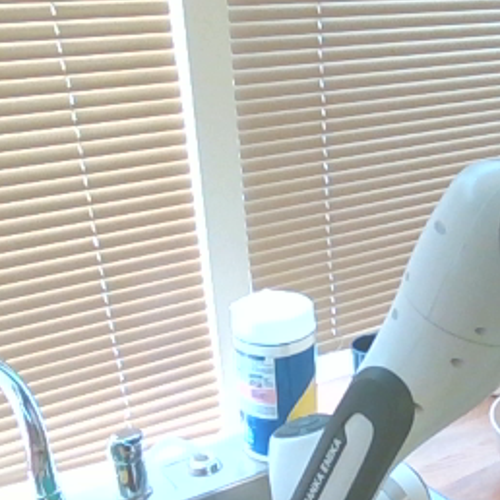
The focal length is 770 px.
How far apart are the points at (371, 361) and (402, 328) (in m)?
0.04
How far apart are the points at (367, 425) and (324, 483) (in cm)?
6.9
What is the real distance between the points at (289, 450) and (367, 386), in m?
0.20
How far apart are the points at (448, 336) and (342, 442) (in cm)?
12.0
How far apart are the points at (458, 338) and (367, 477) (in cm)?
13.1
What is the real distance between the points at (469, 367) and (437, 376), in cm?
2.5
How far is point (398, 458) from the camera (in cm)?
59.7
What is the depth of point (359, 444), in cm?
59.6
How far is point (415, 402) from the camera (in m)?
0.57
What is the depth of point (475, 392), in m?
0.59
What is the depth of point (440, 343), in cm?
56.5
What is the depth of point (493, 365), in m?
0.57
